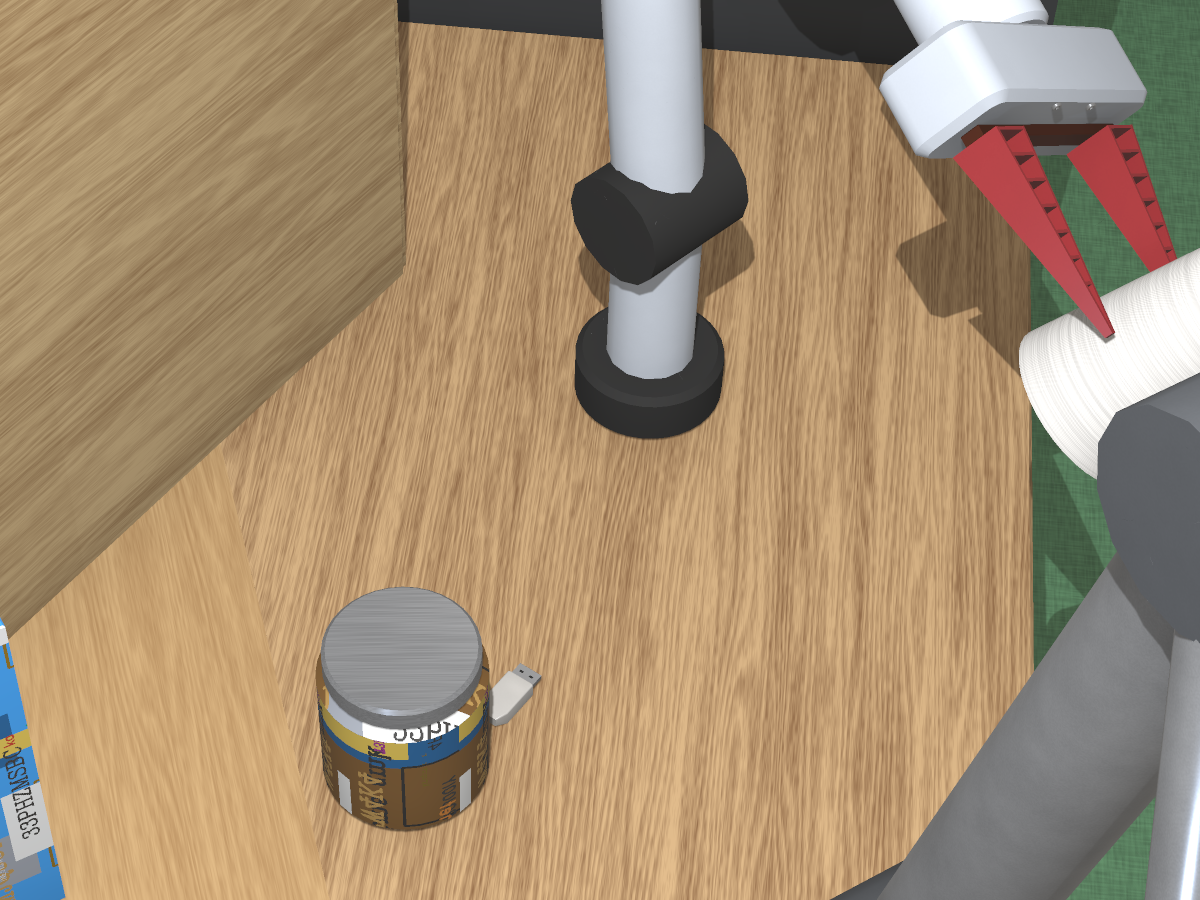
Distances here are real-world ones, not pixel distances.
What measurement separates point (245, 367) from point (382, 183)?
136mm

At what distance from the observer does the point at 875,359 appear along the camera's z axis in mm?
1607

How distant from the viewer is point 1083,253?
2739mm

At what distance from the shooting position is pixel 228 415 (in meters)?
1.54

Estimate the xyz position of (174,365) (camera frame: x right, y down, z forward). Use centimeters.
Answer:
(-23.1, -4.6, 146.5)

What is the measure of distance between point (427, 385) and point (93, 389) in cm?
23.9

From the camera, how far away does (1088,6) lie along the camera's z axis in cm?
299.8

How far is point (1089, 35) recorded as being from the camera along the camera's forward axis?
4.188 ft

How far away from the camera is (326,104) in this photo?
1473 mm

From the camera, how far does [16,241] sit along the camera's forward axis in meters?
1.29

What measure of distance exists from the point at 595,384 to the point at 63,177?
0.37 m

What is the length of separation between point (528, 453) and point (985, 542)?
26.5 cm

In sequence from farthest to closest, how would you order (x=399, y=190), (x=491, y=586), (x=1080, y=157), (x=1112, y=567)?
(x=399, y=190)
(x=491, y=586)
(x=1080, y=157)
(x=1112, y=567)

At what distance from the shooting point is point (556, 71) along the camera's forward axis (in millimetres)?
1769

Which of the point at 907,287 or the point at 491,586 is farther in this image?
the point at 907,287

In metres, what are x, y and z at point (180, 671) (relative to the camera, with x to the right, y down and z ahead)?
(-0.224, 0.118, 1.441)

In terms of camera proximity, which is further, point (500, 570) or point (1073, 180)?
point (1073, 180)
